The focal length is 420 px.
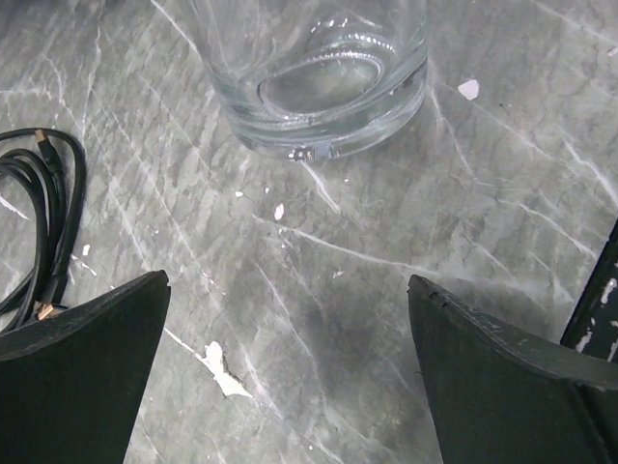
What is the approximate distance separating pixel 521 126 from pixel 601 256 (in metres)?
0.061

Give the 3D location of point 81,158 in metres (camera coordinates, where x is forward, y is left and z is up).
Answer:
(0.292, 0.161, 0.052)

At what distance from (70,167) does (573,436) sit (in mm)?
330

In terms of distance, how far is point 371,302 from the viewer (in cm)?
18.2

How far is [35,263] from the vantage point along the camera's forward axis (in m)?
0.263

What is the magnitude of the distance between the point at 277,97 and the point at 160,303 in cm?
13.9

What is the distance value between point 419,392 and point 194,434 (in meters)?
0.111

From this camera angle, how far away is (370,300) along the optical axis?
0.600 feet

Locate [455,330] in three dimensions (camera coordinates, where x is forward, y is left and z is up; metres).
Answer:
(0.103, -0.036, -0.024)

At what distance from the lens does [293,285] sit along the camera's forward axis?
200 mm

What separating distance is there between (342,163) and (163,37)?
183 mm

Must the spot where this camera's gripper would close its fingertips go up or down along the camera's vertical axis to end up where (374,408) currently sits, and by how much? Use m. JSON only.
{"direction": "down", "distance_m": 0.054}

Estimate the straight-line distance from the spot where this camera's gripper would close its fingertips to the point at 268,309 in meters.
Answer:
0.057

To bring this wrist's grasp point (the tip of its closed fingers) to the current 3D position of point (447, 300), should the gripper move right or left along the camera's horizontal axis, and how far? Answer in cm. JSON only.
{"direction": "right", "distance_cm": 4.6}

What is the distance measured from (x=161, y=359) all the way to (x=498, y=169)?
0.189 metres

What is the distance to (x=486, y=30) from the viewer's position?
0.194 metres

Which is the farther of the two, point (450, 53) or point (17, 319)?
point (17, 319)

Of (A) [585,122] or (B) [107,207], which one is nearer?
(A) [585,122]

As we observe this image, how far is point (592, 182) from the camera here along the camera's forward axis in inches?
6.28

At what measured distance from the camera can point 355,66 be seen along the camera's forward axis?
8.62 inches

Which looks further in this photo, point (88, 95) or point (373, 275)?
point (88, 95)

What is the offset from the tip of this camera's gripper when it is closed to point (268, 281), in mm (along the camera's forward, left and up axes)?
(57, 12, -6)

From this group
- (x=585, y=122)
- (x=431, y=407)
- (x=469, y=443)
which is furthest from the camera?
(x=585, y=122)

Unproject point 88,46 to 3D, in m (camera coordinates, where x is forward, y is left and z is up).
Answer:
(0.334, 0.179, 0.150)

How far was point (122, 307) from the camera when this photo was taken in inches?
4.37

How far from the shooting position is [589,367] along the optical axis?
72mm

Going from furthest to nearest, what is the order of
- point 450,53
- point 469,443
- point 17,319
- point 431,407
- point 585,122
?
1. point 17,319
2. point 450,53
3. point 585,122
4. point 431,407
5. point 469,443
